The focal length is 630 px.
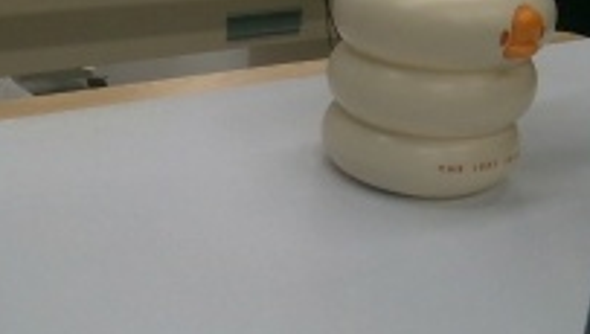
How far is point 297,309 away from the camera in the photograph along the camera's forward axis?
0.782 feet

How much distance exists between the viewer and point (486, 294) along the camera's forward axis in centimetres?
25.7

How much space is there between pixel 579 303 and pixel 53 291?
0.675ft

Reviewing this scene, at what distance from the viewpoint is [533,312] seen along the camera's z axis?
0.25m

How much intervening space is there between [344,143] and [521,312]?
124 millimetres

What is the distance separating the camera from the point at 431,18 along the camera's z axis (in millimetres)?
288

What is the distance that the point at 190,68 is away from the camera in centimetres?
158.6

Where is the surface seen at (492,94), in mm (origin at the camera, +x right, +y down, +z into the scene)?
(88, -32, 303)

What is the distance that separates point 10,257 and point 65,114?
163 mm

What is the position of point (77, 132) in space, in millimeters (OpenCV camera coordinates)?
(-133, -21, 374)

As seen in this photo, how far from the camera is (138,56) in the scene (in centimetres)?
150.4

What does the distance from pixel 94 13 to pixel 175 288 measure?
1.29 m

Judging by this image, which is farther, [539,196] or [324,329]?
[539,196]

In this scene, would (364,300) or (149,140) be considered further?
(149,140)

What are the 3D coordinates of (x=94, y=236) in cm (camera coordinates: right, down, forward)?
(-9.0, 3.1, 27.3)

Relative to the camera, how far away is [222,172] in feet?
1.11

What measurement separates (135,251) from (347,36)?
0.14 m

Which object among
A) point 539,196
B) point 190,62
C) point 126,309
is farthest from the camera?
point 190,62

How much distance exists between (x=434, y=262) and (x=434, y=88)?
80 millimetres

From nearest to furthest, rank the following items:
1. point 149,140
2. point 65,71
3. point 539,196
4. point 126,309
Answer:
point 126,309
point 539,196
point 149,140
point 65,71

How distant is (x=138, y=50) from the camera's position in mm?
1497

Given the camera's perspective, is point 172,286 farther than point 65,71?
No

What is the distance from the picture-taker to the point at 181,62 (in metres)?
1.57
